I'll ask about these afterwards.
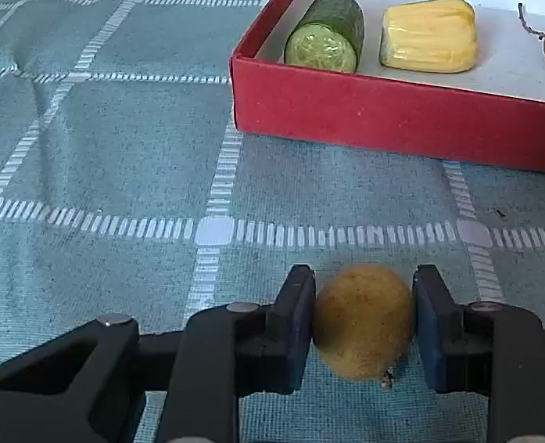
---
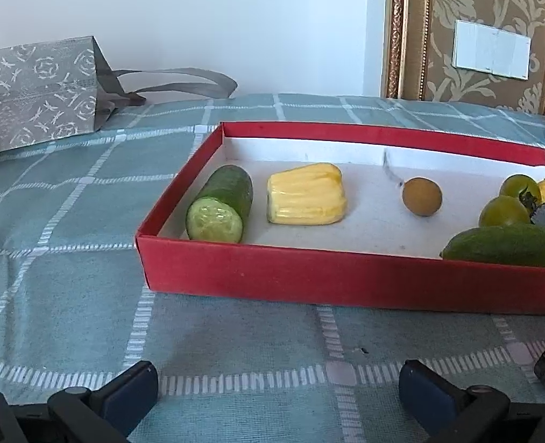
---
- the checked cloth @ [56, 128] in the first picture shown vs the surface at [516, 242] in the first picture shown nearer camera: The surface at [516, 242] in the first picture shown
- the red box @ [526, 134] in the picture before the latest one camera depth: 8.0 inches
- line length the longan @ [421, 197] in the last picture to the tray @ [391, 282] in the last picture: 3.9 inches
